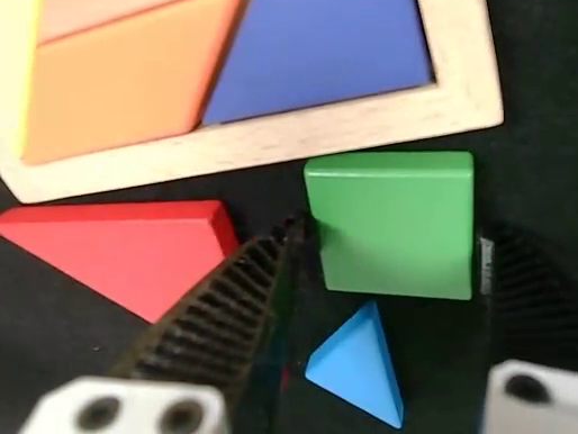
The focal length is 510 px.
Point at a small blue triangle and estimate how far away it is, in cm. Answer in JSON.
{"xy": [360, 361], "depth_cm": 15.6}
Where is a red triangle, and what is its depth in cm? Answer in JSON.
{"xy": [124, 249], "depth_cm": 14.7}
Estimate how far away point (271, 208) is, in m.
0.137
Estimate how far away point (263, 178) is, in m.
0.132
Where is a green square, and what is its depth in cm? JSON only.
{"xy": [394, 220], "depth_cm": 12.4}
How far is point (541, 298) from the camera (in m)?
0.098
